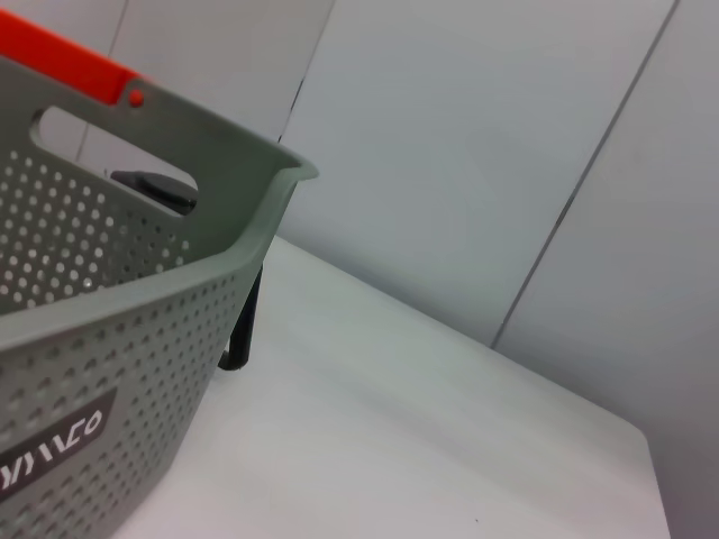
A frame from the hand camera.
depth from camera for the spot at pixel (631, 182)
In inches, please. 32.4 in.
The spot at pixel (553, 310) to the spot at pixel (524, 282), how far? In inches, please. 2.0 in.
Which is the more distant of the spot at pixel (440, 382) and the spot at pixel (244, 271)? The spot at pixel (440, 382).
Find which of the spot at pixel (28, 301) and the spot at pixel (553, 310) lies farther from the camera. The spot at pixel (553, 310).
Estimate the real-world distance between the spot at pixel (28, 301) and the spot at pixel (440, 382). In inches, please. 15.8 in.
